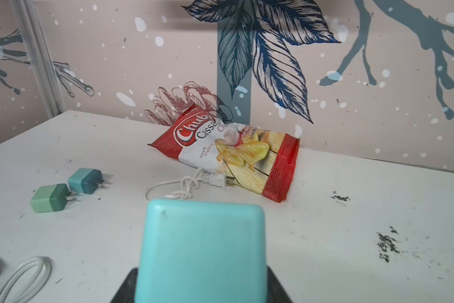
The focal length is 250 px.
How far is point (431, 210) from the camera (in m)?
0.387
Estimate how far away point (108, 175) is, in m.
0.495
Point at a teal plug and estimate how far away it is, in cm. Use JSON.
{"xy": [199, 256], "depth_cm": 7.6}
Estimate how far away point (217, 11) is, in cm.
54.2
